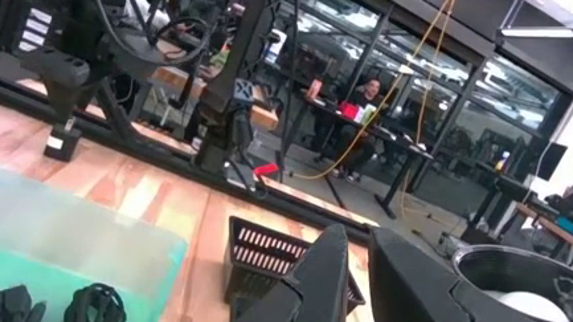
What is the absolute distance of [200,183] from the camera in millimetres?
714

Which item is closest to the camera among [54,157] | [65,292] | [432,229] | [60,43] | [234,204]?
[65,292]

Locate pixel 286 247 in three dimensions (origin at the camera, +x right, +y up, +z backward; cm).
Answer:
(0.1, -11.0, -55.0)

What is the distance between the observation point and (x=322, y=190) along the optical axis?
3.482 metres

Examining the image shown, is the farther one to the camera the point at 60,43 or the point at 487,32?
the point at 487,32

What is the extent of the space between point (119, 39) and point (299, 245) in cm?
31.8

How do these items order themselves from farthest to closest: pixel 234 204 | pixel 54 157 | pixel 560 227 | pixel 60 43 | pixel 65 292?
pixel 560 227 > pixel 234 204 > pixel 54 157 > pixel 60 43 > pixel 65 292

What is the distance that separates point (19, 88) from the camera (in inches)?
27.32

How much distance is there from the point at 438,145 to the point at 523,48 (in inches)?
48.42

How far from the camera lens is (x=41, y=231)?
39.1 cm

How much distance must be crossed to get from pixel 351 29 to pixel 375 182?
143.4 centimetres

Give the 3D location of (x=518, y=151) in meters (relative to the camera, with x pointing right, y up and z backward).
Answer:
(2.367, 0.098, -4.210)

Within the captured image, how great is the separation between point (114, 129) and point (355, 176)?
346.5 cm

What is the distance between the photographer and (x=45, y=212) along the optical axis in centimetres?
38.8

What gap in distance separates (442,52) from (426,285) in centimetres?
437.0

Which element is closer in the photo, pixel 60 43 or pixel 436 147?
pixel 60 43

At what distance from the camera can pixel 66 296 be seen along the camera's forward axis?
363mm

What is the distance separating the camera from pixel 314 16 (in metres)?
3.981

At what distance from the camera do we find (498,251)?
318mm

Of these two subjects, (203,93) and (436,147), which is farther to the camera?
(436,147)

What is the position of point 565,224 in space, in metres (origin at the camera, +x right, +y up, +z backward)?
(2.028, -0.459, -2.934)

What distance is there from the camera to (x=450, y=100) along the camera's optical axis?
4131 mm

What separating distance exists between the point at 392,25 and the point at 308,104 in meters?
1.138
